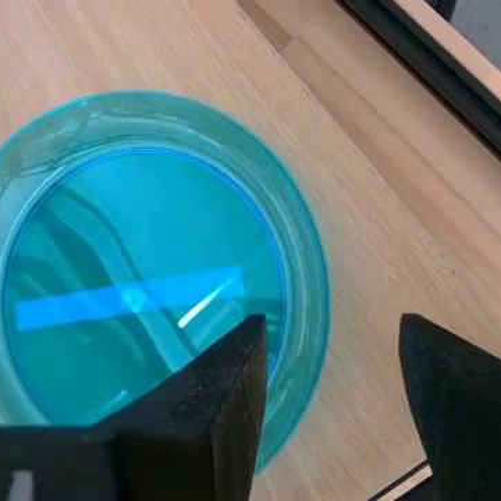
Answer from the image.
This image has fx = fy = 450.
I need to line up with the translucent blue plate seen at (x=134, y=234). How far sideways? left 7.5 cm
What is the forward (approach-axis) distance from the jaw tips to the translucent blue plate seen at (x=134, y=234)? approximately 7.5 cm
